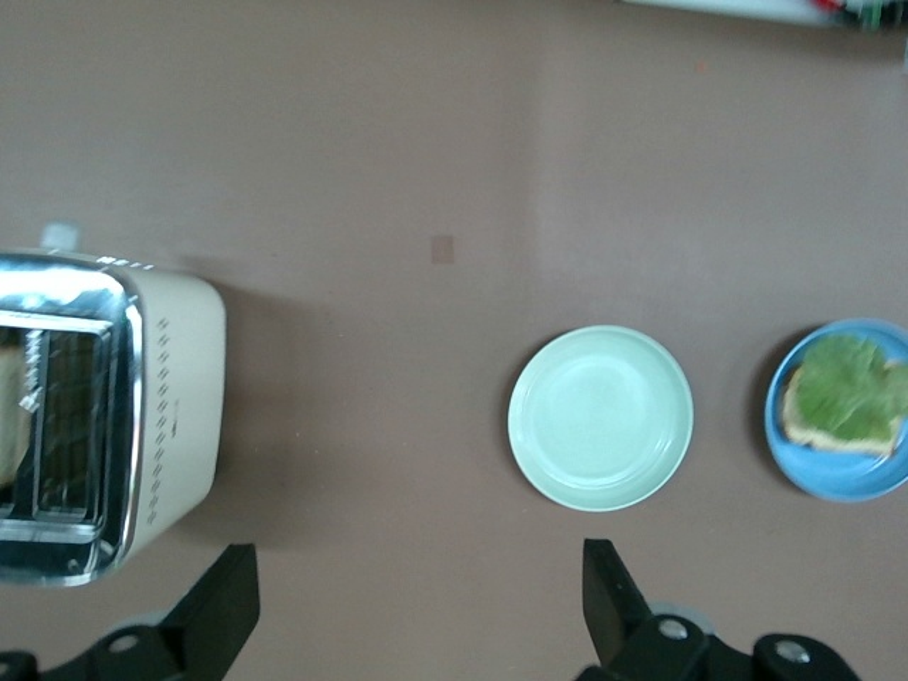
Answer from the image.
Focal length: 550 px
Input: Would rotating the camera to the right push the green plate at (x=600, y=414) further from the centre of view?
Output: No.
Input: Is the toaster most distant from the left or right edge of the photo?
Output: Right.
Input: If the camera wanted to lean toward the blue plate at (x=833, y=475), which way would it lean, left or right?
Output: Right.
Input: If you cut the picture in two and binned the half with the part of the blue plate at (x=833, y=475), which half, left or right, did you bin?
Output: Right.
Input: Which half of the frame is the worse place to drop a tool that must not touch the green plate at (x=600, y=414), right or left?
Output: Right.
